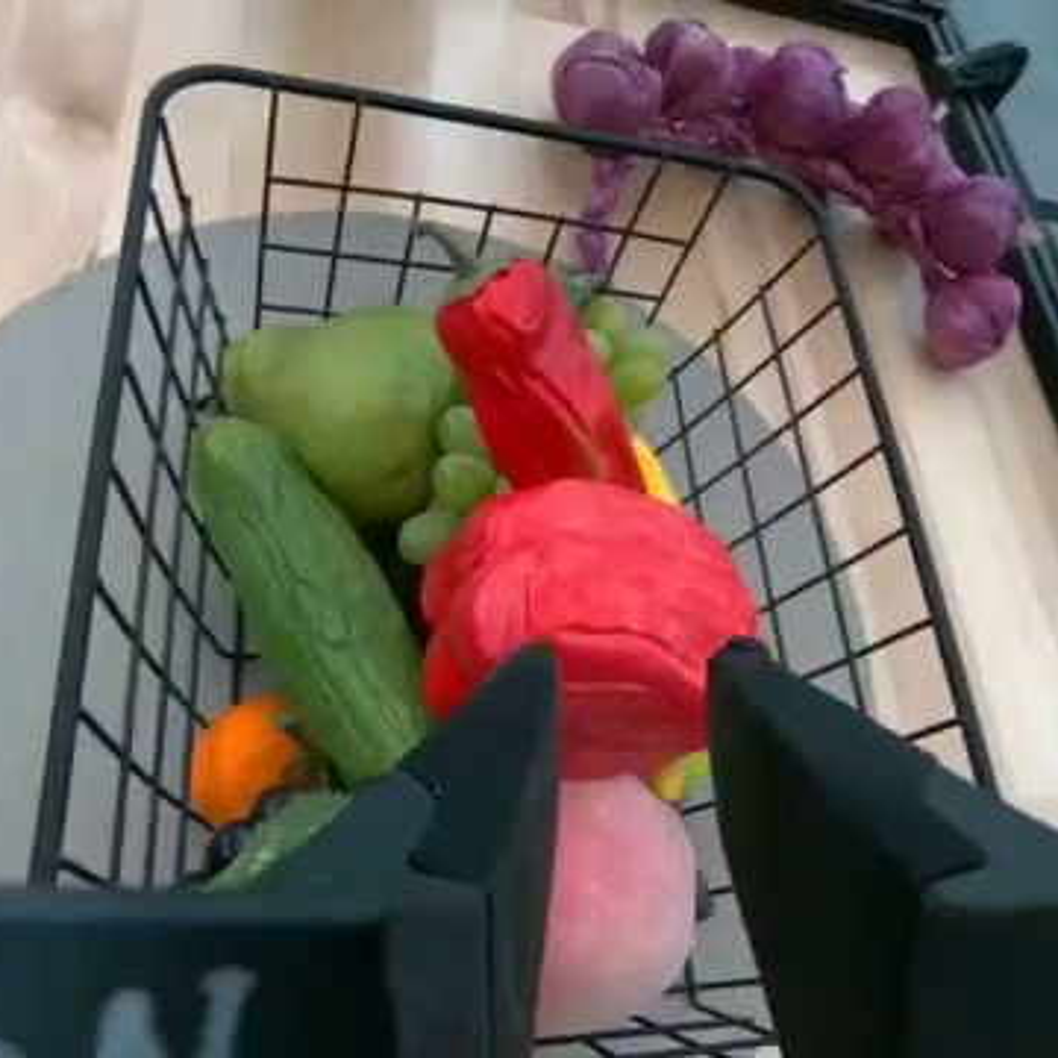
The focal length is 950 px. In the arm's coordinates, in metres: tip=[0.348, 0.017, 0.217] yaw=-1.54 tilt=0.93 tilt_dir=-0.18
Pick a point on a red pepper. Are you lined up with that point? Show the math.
Red pepper: at (539, 392)
Spot straight below the gripper: (387, 945)
Error right in the image ~ 0.015 m
Error up in the image ~ 0.125 m
Image right, in the arm's axes = (cos(yaw), sin(yaw)) = (cos(-1.54), sin(-1.54)) = (0.031, -1.000)
Image up, in the arm's axes = (-sin(yaw), cos(yaw)) = (1.000, 0.031)
Move = error right * image right + error up * image up = 0.015 * (0.031, -1.000) + 0.125 * (1.000, 0.031) = (0.125, -0.011) m
Target = tip + move = (0.348, 0.017) + (0.125, -0.011) = (0.473, 0.006) m
Distance to move = sqrt(0.125**2 + (-0.011)**2) = 0.125 m
Lined up (within 0.02 m)? 0.125 >= 0.02, so no
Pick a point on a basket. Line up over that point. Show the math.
Basket: at (312, 157)
Spot straight below the gripper: (387, 945)
Error right in the image ~ -0.065 m
Error up in the image ~ 0.331 m
Image right, in the arm's axes = (cos(yaw), sin(yaw)) = (cos(-1.54), sin(-1.54)) = (0.031, -1.000)
Image up, in the arm's axes = (-sin(yaw), cos(yaw)) = (1.000, 0.031)
Move = error right * image right + error up * image up = -0.065 * (0.031, -1.000) + 0.331 * (1.000, 0.031) = (0.329, 0.075) m
Target = tip + move = (0.348, 0.017) + (0.329, 0.075) = (0.677, 0.092) m
Distance to move = sqrt(0.329**2 + 0.075**2) = 0.337 m
Lined up before the move (within 0.02 m)? 0.337 >= 0.02, so no
